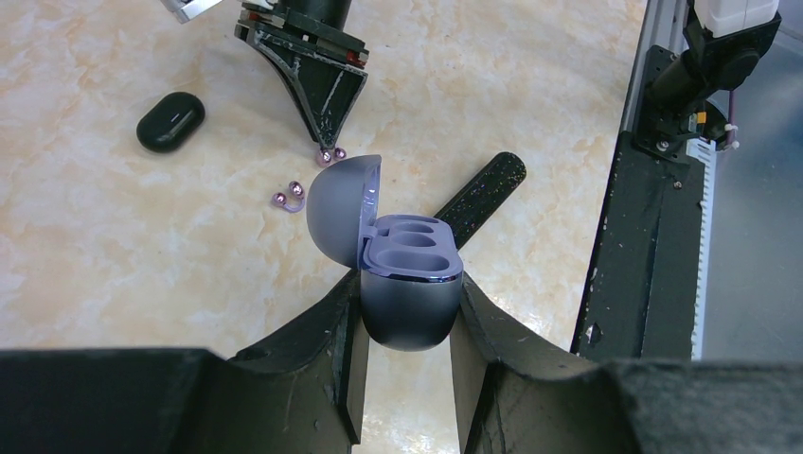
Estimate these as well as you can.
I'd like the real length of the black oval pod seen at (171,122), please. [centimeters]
6.6 centimeters
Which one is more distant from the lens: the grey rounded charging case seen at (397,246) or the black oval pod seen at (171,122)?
The black oval pod
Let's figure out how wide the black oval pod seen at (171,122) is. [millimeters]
39 millimeters
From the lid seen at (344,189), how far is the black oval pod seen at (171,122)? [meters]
0.339 meters
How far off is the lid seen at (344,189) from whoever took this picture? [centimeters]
10.5 centimeters
